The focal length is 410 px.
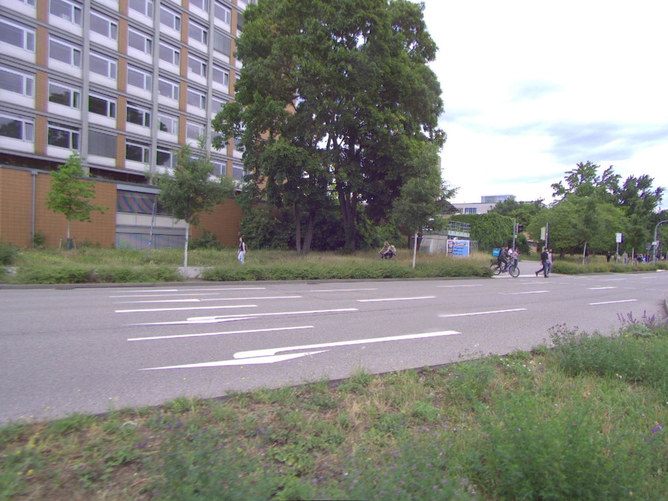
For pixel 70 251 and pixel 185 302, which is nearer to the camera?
pixel 185 302

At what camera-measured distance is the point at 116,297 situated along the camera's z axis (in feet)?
34.9

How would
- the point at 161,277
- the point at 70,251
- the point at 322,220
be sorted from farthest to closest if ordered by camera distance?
the point at 322,220
the point at 70,251
the point at 161,277

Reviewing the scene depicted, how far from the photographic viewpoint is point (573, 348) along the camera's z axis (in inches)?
217

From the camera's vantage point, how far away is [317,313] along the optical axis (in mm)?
8703

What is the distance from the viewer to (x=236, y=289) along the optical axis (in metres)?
13.5

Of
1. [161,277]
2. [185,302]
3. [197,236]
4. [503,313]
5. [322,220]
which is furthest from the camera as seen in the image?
[322,220]

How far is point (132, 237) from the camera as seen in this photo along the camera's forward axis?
2919cm

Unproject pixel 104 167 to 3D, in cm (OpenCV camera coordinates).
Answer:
(-2200, -765, 3894)

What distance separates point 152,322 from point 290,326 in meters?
2.46

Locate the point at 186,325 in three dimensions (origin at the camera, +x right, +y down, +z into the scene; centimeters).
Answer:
(-252, 124, 698)

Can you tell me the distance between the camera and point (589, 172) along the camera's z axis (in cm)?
6649

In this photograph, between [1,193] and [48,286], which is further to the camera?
[1,193]

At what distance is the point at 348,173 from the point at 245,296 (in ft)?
48.5

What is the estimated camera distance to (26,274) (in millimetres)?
12800

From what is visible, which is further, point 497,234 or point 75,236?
point 497,234

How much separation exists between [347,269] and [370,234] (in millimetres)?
22670

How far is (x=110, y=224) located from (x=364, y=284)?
800 inches

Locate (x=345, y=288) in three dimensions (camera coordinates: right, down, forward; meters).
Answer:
(0.39, 1.30, 14.57)

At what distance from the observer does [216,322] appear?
7326 millimetres

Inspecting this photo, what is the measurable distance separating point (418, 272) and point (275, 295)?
11125 mm

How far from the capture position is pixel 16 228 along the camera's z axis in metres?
23.8

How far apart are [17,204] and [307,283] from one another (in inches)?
769
